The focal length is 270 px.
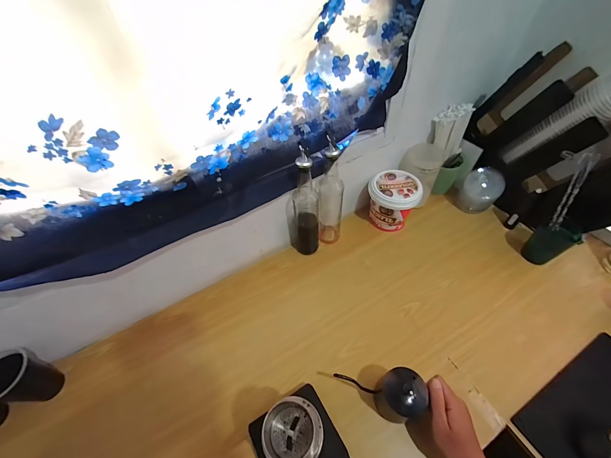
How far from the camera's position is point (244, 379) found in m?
0.538

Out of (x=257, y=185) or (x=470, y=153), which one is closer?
(x=257, y=185)

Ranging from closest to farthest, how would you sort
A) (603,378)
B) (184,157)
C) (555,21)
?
(184,157)
(603,378)
(555,21)

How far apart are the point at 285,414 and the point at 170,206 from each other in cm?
38.1

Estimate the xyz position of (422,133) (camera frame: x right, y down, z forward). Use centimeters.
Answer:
(31.8, -25.9, 72.4)

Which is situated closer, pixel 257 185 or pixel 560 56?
pixel 257 185

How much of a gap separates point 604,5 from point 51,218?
3.472ft

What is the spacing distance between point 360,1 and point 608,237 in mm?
818

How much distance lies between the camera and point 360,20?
1.449 ft

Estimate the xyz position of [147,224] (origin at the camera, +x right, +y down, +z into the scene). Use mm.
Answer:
(-276, -7, 465)

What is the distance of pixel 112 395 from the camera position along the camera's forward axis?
514mm

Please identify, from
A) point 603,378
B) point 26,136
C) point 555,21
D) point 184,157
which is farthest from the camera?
point 555,21

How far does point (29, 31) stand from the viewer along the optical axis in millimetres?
265

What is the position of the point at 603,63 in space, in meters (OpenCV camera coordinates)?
(0.616, -0.343, 0.551)

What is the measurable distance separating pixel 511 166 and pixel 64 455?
3.772 feet

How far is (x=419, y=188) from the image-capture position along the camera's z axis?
674 millimetres

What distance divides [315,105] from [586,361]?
0.731 meters

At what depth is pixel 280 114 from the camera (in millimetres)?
497

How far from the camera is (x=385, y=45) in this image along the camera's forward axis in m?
0.453

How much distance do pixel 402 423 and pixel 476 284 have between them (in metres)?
0.373

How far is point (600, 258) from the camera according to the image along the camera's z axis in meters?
0.666

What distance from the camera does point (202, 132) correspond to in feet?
1.334
